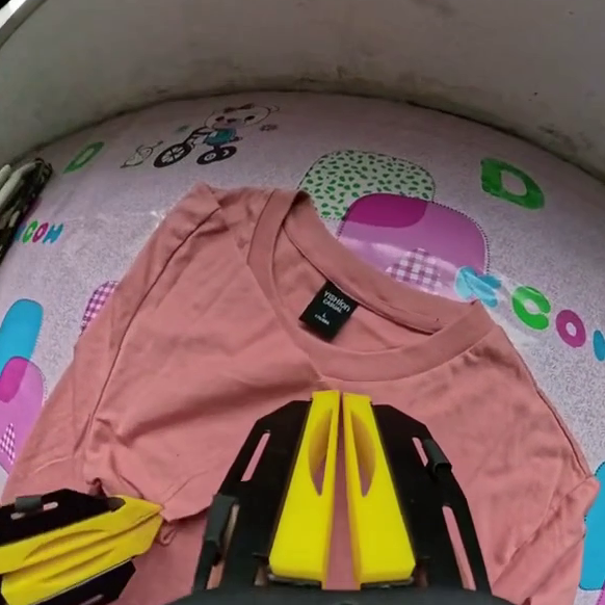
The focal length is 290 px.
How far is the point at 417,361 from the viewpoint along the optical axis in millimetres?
205

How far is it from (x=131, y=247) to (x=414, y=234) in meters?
0.306

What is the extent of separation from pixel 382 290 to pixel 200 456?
19.8 cm

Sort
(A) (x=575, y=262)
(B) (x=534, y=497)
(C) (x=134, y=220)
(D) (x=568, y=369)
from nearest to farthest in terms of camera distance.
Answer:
(B) (x=534, y=497)
(D) (x=568, y=369)
(A) (x=575, y=262)
(C) (x=134, y=220)

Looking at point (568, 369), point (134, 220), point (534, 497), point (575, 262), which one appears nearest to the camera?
point (534, 497)

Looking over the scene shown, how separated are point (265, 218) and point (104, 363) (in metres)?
0.197

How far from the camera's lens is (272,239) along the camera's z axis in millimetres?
274

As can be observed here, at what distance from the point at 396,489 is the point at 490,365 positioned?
0.586 ft

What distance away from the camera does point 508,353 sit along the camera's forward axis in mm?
193

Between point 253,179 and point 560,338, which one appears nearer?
point 560,338

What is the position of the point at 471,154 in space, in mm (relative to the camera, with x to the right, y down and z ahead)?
(217, -220, 345)

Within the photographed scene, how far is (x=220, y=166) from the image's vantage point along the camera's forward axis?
366mm

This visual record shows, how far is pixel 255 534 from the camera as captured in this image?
5.2cm

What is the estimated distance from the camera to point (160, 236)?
278 millimetres

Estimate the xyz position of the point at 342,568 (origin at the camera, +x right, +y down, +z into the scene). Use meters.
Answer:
(0.022, 0.177, 0.139)

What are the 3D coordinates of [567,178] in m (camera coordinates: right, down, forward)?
(0.392, -0.234, 0.329)

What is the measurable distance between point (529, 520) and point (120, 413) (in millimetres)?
346

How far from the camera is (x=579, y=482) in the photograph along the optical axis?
0.134 m

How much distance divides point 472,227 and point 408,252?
0.088 meters

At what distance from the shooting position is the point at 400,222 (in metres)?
0.282

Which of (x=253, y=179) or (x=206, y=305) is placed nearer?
(x=206, y=305)

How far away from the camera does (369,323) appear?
9.00 inches

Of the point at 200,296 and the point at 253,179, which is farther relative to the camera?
the point at 253,179
